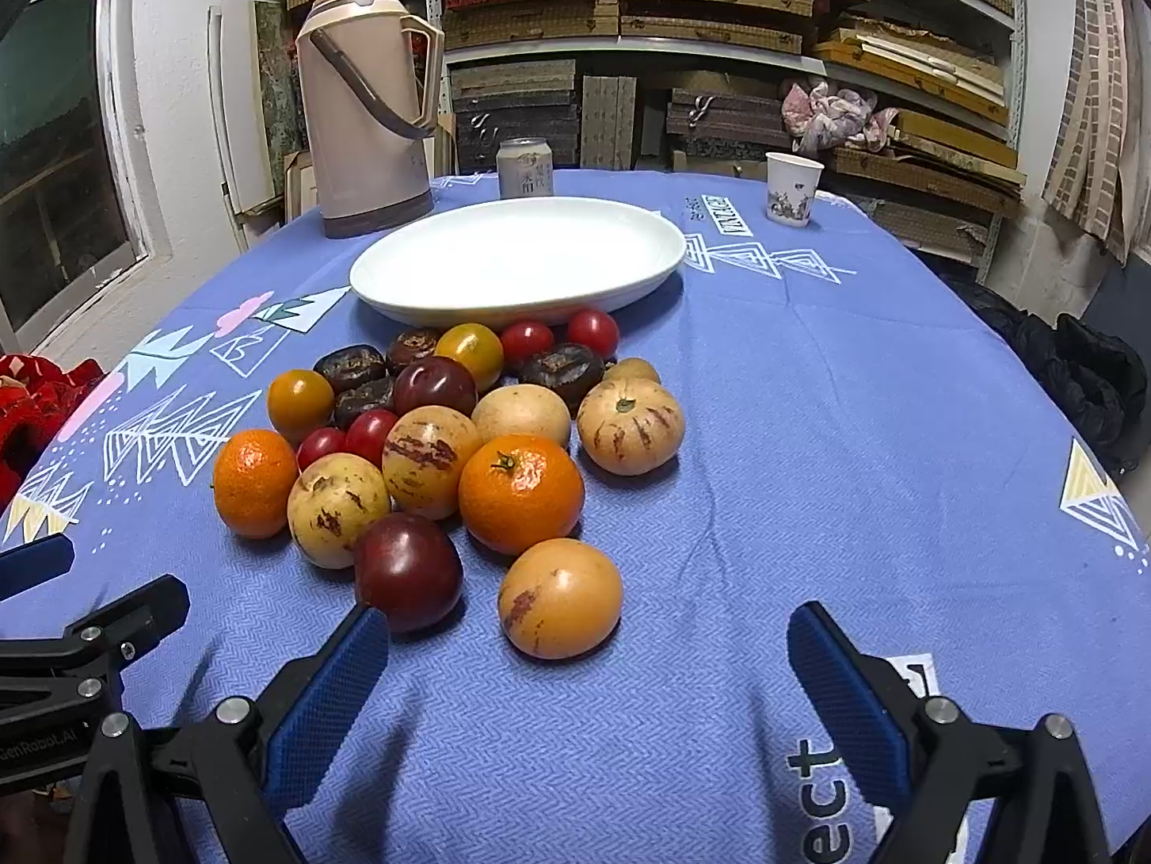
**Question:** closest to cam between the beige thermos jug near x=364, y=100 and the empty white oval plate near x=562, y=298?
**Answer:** That's the empty white oval plate.

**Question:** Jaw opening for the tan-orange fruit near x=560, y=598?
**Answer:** I'd estimate 4 cm.

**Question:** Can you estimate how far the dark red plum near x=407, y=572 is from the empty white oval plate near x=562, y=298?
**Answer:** About 18 cm, straight-line.

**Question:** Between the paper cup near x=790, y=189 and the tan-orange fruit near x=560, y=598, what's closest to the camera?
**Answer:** The tan-orange fruit, by the look of it.

